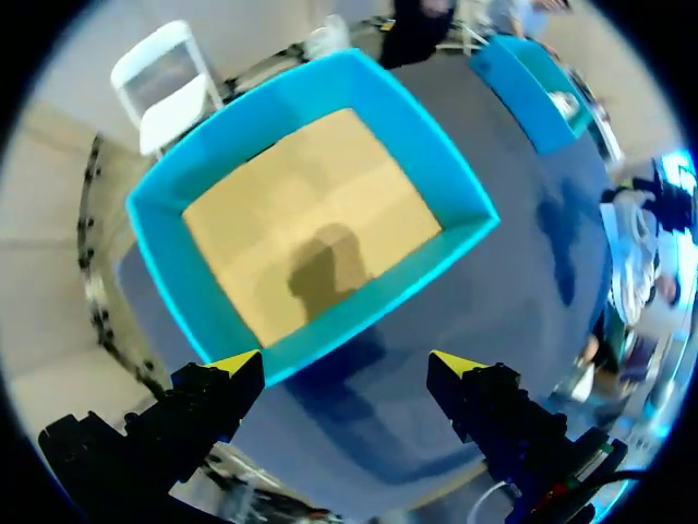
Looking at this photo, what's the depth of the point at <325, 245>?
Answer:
350 millimetres.
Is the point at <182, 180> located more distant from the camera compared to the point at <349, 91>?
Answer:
No.
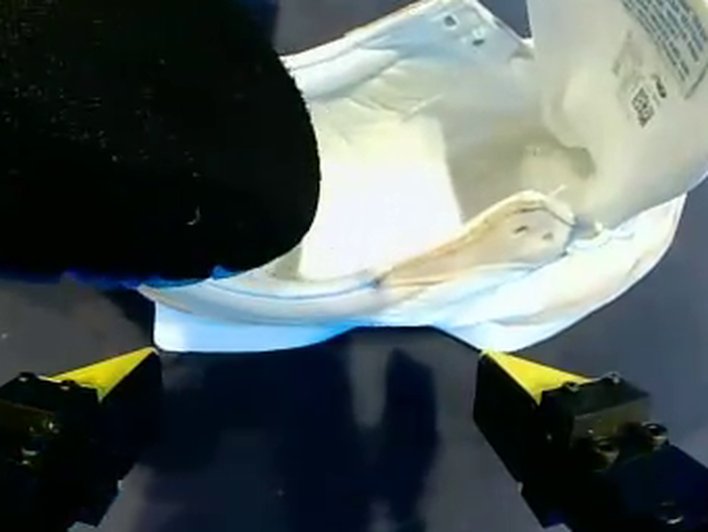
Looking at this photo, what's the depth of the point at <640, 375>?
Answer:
221 millimetres.
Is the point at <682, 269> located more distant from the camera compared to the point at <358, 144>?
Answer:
Yes.
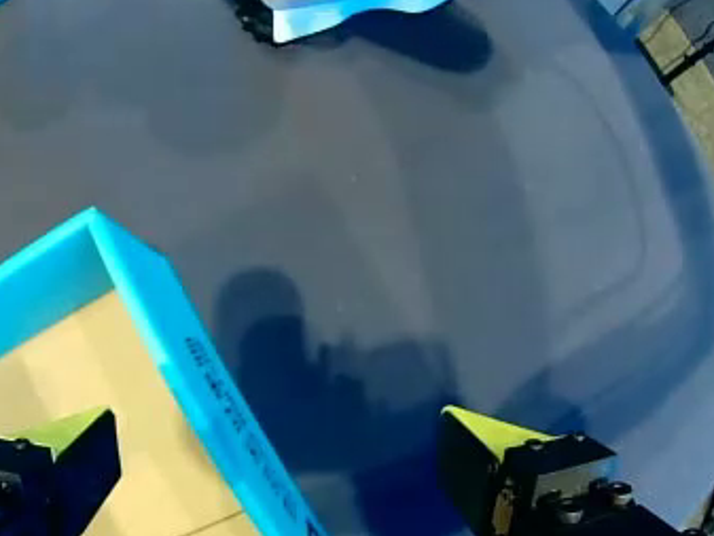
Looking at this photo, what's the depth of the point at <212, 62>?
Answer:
375 millimetres.
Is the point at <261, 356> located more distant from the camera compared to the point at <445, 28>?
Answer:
No.
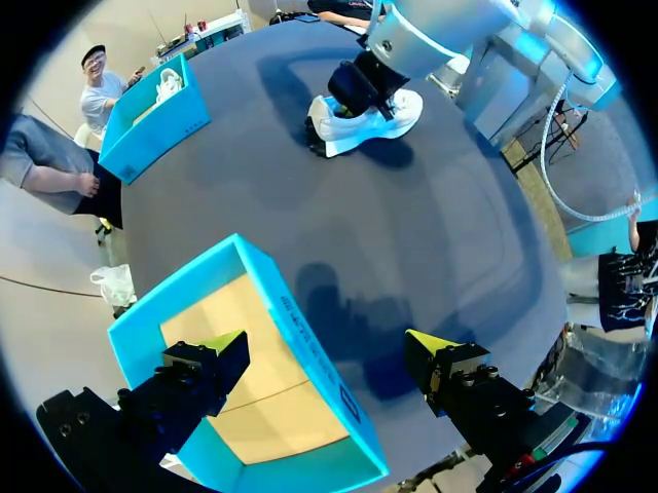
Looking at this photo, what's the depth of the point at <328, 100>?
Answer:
333 millimetres.
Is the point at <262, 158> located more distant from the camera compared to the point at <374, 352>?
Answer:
Yes.
